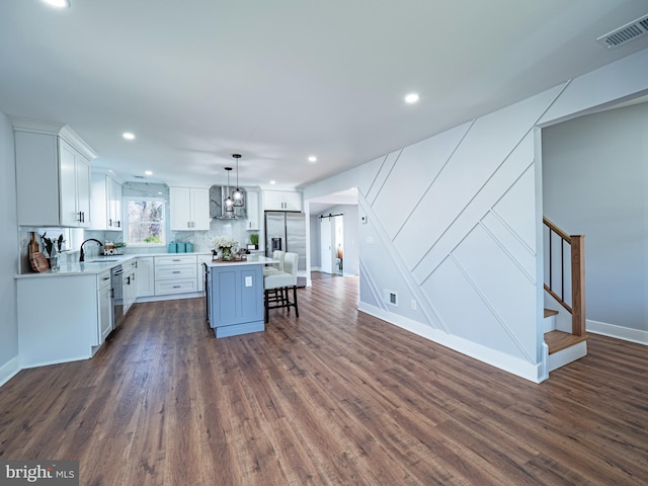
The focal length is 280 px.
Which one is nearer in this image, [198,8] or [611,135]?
[198,8]

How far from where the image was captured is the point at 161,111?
2.76 metres

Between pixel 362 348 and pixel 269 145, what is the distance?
9.36ft

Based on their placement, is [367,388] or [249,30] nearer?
[249,30]

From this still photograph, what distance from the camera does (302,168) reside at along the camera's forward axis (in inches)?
203

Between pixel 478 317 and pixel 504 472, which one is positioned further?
pixel 478 317

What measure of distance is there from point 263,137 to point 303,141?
50 cm

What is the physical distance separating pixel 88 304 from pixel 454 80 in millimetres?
4258

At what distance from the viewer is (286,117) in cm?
294

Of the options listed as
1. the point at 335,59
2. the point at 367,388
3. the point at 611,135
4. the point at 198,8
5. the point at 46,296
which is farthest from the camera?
the point at 611,135

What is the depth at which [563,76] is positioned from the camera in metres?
2.22

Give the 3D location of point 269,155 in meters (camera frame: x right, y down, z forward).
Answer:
(-0.82, -1.32, 4.29)

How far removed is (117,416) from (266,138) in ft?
10.1

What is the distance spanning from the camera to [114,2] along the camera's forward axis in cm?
147

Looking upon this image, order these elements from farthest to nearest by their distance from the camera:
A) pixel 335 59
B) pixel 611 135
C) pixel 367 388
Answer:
pixel 611 135 → pixel 367 388 → pixel 335 59

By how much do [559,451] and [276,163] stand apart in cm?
458

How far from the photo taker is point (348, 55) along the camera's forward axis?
193cm

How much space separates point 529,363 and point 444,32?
2.76m

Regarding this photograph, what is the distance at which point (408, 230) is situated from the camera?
12.8 ft

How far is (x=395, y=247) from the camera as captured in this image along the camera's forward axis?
13.6 ft

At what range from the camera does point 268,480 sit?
1543 millimetres

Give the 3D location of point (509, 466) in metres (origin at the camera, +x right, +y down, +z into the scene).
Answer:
(1.06, 1.27, 1.62)

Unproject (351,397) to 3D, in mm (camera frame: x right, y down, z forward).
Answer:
(228, 1267, 2334)
